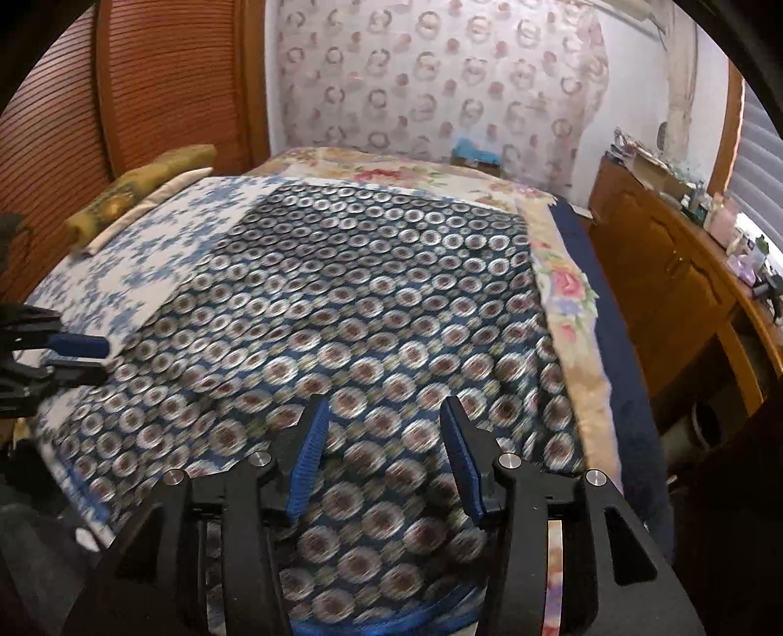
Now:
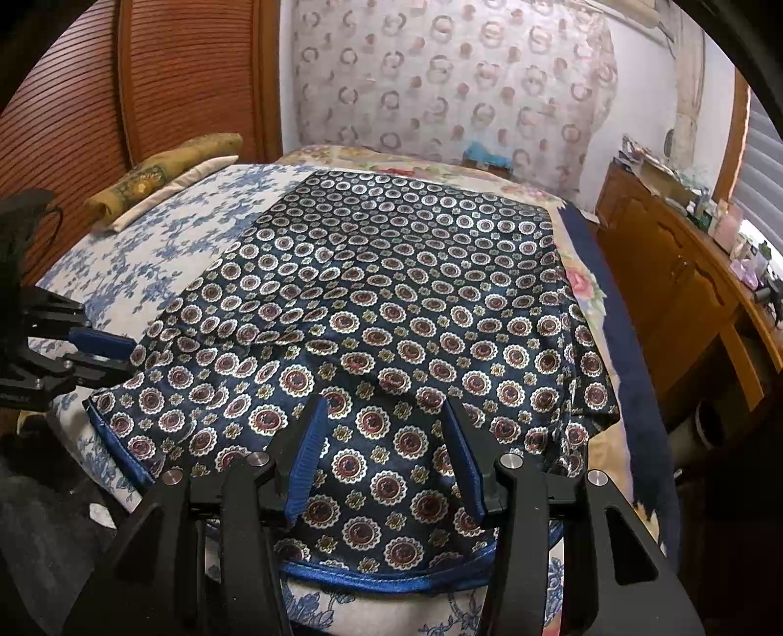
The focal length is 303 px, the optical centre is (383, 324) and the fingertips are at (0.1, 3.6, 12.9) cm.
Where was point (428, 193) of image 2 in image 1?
[393, 206]
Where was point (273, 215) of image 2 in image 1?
[231, 240]
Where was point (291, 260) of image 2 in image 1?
[242, 291]
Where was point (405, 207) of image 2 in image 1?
[368, 223]
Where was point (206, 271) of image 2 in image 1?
[163, 303]
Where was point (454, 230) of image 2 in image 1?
[418, 248]
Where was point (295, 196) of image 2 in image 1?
[255, 216]
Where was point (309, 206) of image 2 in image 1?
[268, 227]
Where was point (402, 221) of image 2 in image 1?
[362, 240]
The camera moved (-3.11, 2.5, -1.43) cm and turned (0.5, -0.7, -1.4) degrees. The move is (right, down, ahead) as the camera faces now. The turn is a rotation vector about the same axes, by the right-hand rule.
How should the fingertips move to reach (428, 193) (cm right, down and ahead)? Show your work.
Match in image 1: (393, 206)
Lens distortion: too large to triangulate
Depth ≈ 29.2 cm
Right of the camera ≈ 4.7 cm
Down from the camera ≈ -13.6 cm
Offset = (right, down, depth) - fingertips = (4.7, -13.6, 29.2) - (0.1, 3.6, 12.9) = (4.6, -17.2, 16.3) cm
If I closed now, would that point be between the fingertips? no
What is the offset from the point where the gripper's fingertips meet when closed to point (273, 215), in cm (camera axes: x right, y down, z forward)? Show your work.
Match in image 1: (231, 240)
Lens distortion: too large to triangulate
Depth ≈ 26.8 cm
Right of the camera ≈ -10.7 cm
Down from the camera ≈ -10.6 cm
Offset = (right, down, depth) - fingertips = (-10.7, -10.6, 26.8) - (0.1, 3.6, 12.9) = (-10.8, -14.2, 13.9) cm
If I closed now, would that point be between the fingertips? no
